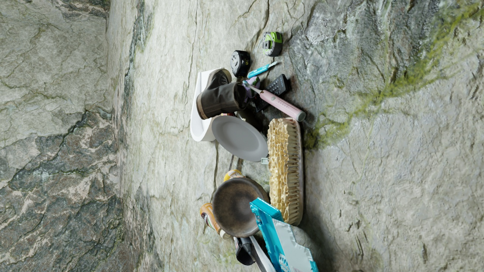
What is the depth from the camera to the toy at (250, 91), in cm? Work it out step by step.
Edge pixels: (258, 76), (245, 101)
Actual size parallel to the image plane ≈ 8.0 cm
Size in pixels = √((258 - 245)² + (101 - 76)²) = 28 px
Focal length ≈ 350 px
Depth = focal length × actual size / size in pixels = 350 × 8.0 / 28 = 100.0 cm
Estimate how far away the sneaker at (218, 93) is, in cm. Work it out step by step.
Edge pixels: (221, 68), (221, 113)
Actual size parallel to the image plane ≈ 13.1 cm
Size in pixels = 113 - 68 = 45 px
Depth = focal length × actual size / size in pixels = 350 × 13.1 / 45 = 101.9 cm
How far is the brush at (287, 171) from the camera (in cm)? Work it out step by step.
Edge pixels: (284, 117), (288, 224)
Actual size parallel to the image plane ≈ 26.0 cm
Size in pixels = √((288 - 284)² + (224 - 117)²) = 107 px
Depth = focal length × actual size / size in pixels = 350 × 26.0 / 107 = 85.0 cm
